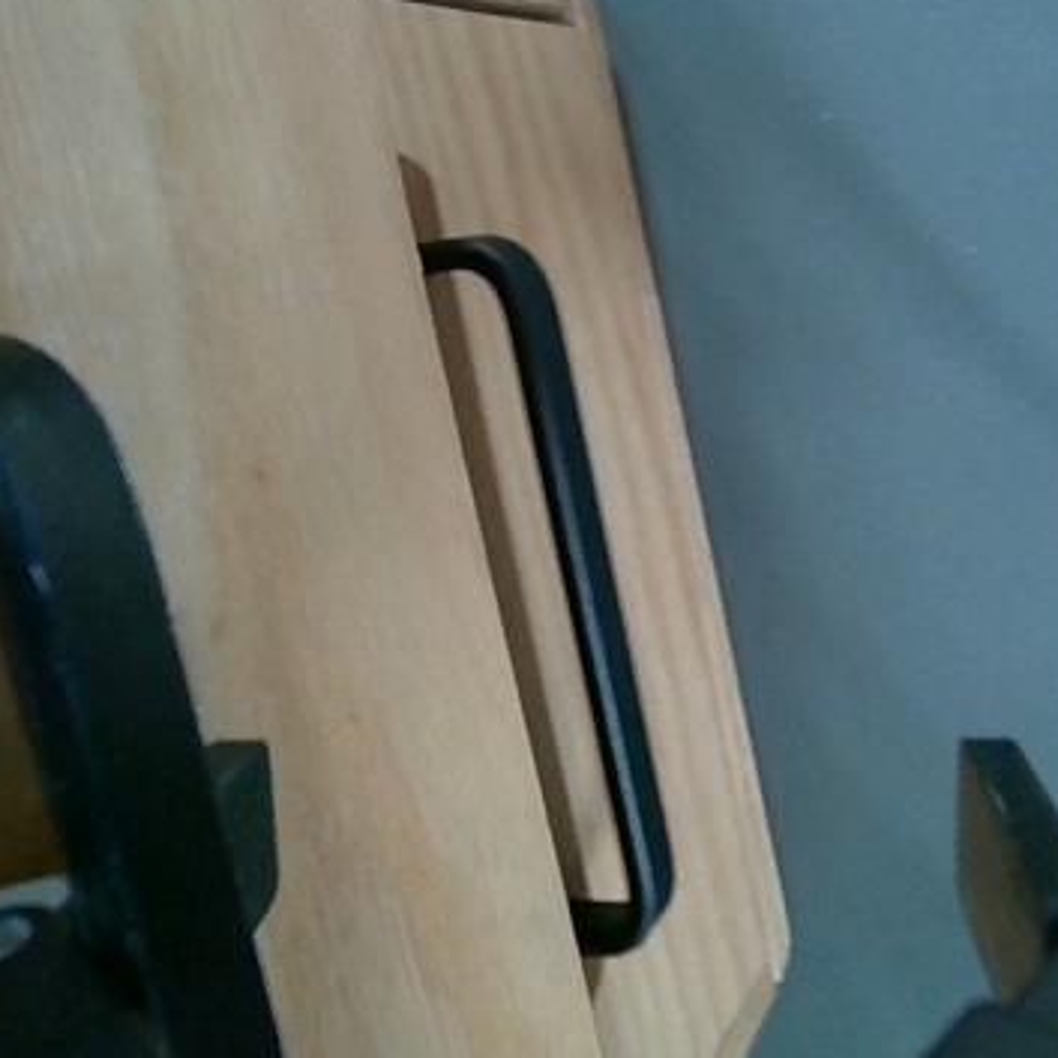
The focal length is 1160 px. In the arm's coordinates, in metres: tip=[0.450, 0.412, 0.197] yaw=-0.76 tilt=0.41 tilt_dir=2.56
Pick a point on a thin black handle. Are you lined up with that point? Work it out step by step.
Thin black handle: pixel (609, 930)
Going straight down, the gripper lands at: (935, 403)
Error right in the picture: about -0.047 m
Error up in the picture: about -0.101 m
Picture right, in the arm's axes = (cos(yaw), sin(yaw)) = (cos(-0.76), sin(-0.76)) = (0.725, -0.689)
Picture up, in the arm's axes = (-sin(yaw), cos(yaw)) = (0.689, 0.725)
Move = error right * picture right + error up * picture up = -0.047 * (0.725, -0.689) + (-0.101) * (0.689, 0.725) = (-0.104, -0.041) m
New position = tip + move = (0.450, 0.412) + (-0.104, -0.041) = (0.346, 0.371) m
Distance to move = sqrt((-0.104)^2 + (-0.041)^2) = 0.112 m
Lined up (within 0.02 m)? 0.112 >= 0.02, so no
